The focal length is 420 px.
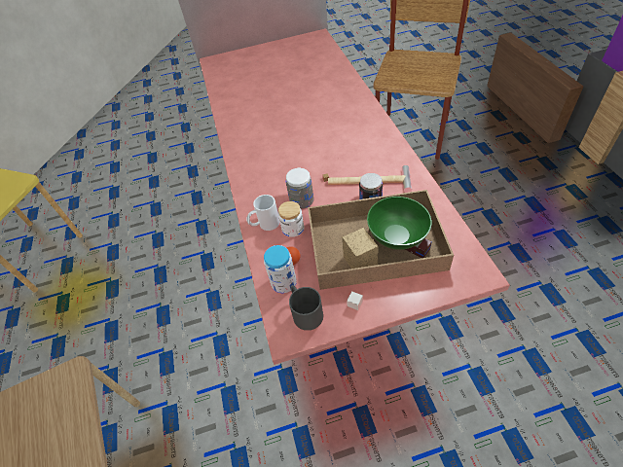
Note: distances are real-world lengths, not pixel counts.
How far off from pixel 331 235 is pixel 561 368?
1.168 m

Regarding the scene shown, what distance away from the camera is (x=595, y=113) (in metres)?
2.391

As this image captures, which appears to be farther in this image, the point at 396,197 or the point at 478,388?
the point at 478,388

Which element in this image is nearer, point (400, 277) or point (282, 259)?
point (282, 259)

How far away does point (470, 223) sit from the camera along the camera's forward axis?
7.395ft

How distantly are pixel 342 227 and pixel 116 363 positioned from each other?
1.305 metres

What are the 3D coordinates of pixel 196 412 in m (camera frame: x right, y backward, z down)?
(-0.481, -1.768, 0.745)

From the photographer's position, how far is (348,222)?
137.5 centimetres

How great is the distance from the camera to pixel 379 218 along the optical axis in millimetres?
1283

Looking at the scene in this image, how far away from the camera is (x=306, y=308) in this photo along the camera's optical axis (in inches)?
46.77

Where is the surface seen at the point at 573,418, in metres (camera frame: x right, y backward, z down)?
(0.997, -1.612, 0.705)

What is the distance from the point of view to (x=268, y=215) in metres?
1.335

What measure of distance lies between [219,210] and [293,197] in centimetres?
120.6

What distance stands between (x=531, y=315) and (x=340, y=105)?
4.112 ft

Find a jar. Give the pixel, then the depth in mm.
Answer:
(300, 187), 1357 mm

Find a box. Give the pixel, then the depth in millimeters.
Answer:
[359, 249], 1180 millimeters

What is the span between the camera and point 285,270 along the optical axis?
1.150 m

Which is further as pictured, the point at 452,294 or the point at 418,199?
the point at 418,199

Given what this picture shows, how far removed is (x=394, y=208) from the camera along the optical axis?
1.290m
